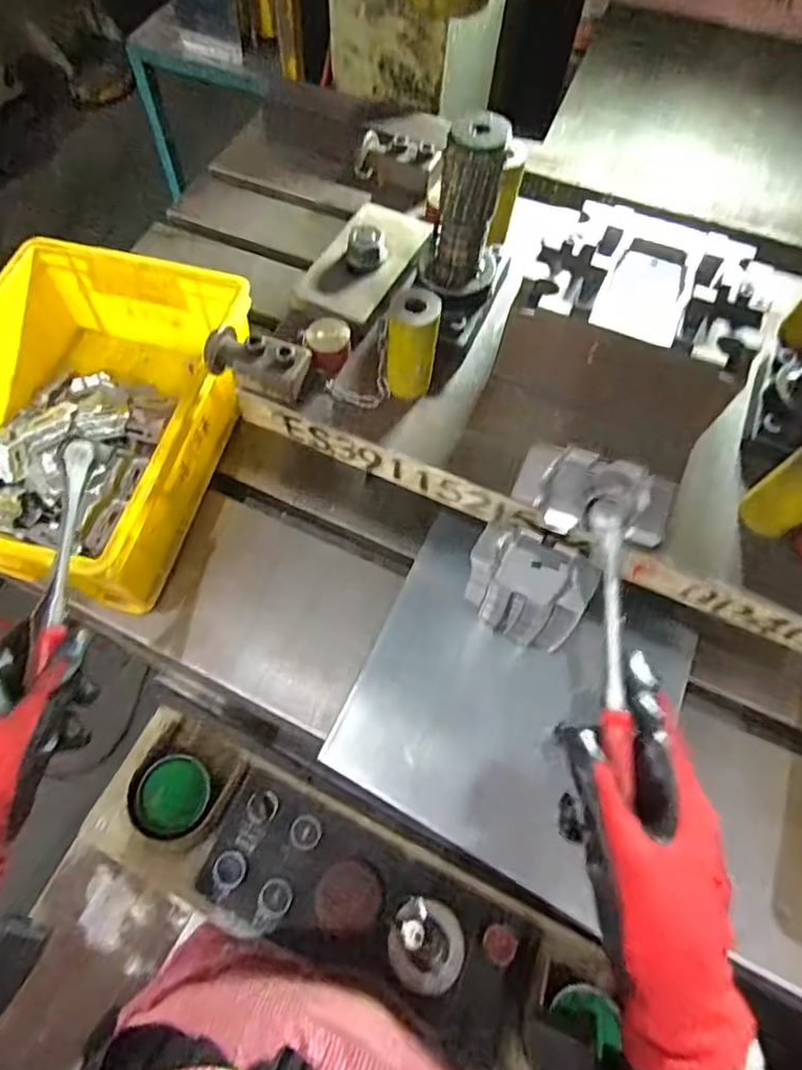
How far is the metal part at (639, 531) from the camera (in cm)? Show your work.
Opposite edges: (521, 464), (670, 517)
Actual span ≈ 10.0 cm
Span in the image = √((670 - 521)² + (517 - 464)²) = 158 px
Focal length ≈ 620 px
Depth = focal length · actual span / span in the image = 620 · 10.0 / 158 = 39.2 cm
